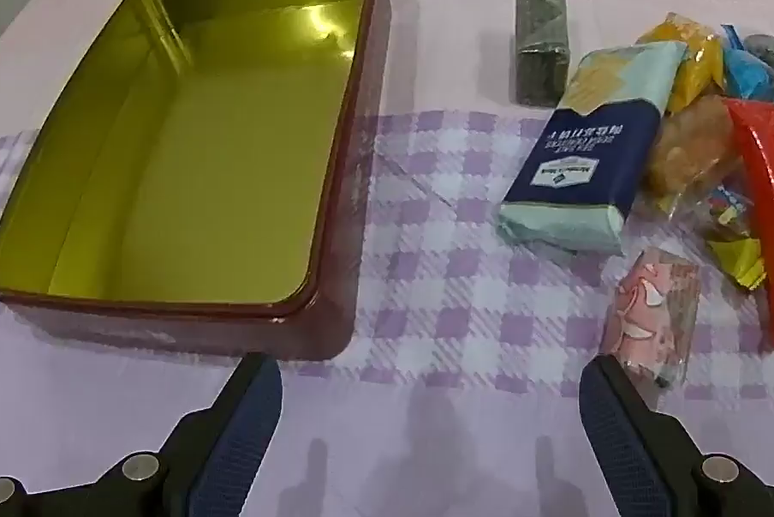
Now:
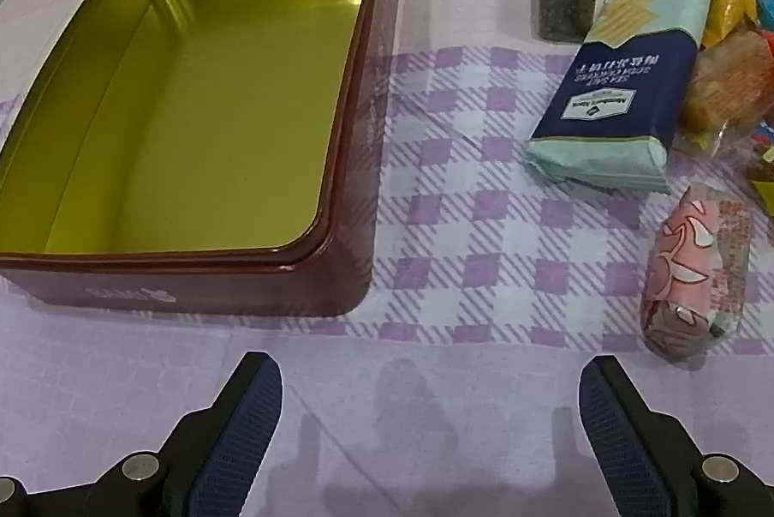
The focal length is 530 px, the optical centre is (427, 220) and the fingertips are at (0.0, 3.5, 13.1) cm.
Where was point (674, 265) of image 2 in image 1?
[625, 322]
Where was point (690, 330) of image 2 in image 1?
[639, 381]
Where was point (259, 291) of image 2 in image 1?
[253, 337]
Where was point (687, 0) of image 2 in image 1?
[654, 69]
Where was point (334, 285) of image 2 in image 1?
[320, 333]
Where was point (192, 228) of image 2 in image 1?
[189, 273]
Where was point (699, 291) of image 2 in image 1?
[647, 347]
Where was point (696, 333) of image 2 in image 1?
[644, 384]
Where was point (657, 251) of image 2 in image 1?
[614, 308]
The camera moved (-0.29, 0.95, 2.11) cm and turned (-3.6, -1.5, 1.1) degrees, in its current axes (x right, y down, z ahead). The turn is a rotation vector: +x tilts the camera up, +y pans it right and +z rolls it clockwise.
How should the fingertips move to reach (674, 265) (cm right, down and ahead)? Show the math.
Same point in image 1: (625, 322)
Lens distortion: too large to triangulate
Depth: about 15.9 cm
Right of the camera: about 8.1 cm
Down from the camera: about 1.5 cm
Offset = (right, down, depth) - fingertips = (8.1, 1.5, 15.9) - (0.0, 3.5, 13.1) = (8.1, -2.0, 2.8) cm
Would the fingertips close on that exact spot? no
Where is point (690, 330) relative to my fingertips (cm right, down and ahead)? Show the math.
Same point in image 1: (639, 381)
Lens distortion: too large to triangulate
Depth: about 15.1 cm
Right of the camera: about 8.4 cm
Down from the camera: about 3.5 cm
Offset = (right, down, depth) - fingertips = (8.4, 3.5, 15.1) - (0.0, 3.5, 13.1) = (8.4, 0.0, 2.0) cm
Would the fingertips close on that exact spot? no
